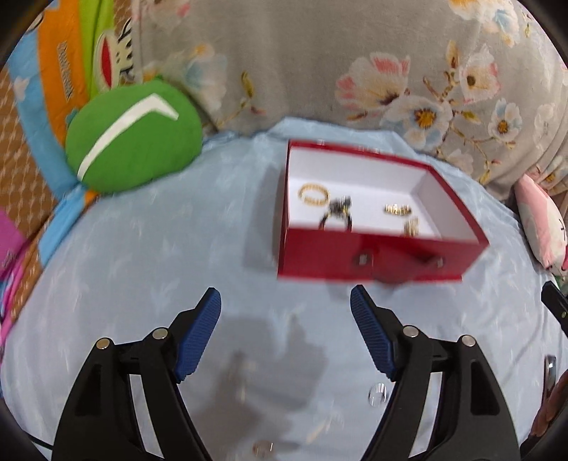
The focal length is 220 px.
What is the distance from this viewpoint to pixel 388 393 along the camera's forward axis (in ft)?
0.56

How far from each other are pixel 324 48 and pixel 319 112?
17.8cm

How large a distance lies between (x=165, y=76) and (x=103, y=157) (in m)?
0.29

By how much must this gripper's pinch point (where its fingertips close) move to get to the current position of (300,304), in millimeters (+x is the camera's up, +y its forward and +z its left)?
(-55, 122, -20)

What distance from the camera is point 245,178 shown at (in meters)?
0.43

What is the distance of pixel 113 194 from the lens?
14.83 inches

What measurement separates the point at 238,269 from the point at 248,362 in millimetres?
124

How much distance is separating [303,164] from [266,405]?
405 millimetres

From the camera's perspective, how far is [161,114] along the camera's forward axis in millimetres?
395

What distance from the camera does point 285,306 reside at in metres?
0.25

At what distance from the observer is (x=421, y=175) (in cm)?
41.6

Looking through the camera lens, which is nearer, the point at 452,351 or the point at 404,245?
the point at 452,351

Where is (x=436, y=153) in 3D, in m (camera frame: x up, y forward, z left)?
(0.241, 0.533, -0.479)

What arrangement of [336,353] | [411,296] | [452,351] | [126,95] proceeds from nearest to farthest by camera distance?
[452,351] → [336,353] → [411,296] → [126,95]

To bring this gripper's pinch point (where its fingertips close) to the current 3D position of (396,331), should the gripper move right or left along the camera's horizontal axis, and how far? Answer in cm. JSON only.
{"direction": "right", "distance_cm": 4.4}

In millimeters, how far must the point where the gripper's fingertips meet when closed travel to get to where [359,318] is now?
51

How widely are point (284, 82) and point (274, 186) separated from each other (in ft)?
0.89

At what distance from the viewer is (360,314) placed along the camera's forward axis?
0.322 ft

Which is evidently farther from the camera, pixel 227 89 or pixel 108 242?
pixel 227 89

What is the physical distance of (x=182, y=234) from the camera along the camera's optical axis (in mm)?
317

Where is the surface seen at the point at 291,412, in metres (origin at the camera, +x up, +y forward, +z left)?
(-0.178, 0.159, -0.008)

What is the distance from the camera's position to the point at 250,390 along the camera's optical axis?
173mm

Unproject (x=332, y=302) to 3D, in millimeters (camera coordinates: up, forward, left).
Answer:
(-90, 257, -60)

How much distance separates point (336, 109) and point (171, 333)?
575 millimetres

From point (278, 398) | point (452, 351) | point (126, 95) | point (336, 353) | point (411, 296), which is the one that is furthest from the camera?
point (126, 95)

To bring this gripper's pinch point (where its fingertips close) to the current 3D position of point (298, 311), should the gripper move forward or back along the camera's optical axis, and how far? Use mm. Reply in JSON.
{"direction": "forward", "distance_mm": 115}

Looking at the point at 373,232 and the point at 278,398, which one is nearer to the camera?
the point at 278,398
